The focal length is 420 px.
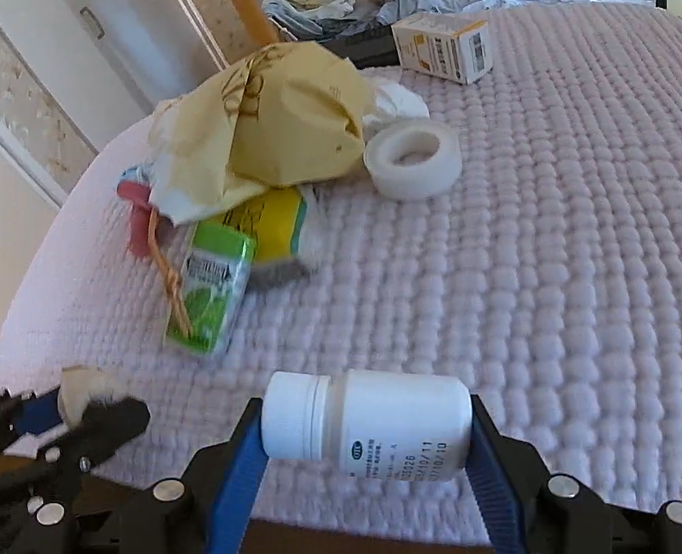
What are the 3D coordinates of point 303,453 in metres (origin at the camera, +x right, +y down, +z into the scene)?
(-0.010, 0.043, 0.096)

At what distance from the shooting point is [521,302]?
14.9cm

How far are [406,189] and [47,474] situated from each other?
0.634ft

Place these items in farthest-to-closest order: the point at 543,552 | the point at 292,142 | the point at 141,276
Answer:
the point at 141,276 > the point at 292,142 > the point at 543,552

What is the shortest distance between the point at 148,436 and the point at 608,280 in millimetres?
216

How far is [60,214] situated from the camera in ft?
1.342

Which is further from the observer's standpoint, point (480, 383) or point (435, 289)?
point (435, 289)

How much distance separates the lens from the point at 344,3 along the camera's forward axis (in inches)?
63.80

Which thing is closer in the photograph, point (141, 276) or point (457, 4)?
point (141, 276)

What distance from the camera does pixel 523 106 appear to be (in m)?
0.217

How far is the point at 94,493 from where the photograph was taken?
17.4 centimetres

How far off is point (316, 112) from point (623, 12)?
317 mm

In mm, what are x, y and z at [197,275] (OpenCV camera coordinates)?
(-66, -1, 186)

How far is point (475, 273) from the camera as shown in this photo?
6.44 inches

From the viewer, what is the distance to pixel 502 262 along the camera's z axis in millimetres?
163

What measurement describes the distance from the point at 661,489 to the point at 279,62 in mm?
236

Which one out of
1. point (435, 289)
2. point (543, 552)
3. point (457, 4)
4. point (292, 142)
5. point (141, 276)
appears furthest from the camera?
point (457, 4)

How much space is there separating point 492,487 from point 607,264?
0.366 ft

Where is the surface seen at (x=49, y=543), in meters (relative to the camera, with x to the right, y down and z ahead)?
(-0.054, 0.046, 0.050)

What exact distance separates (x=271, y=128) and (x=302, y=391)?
0.135m

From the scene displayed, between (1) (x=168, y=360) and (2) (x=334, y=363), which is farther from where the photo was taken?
(1) (x=168, y=360)

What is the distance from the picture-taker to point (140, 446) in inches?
6.92

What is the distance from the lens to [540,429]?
0.395ft
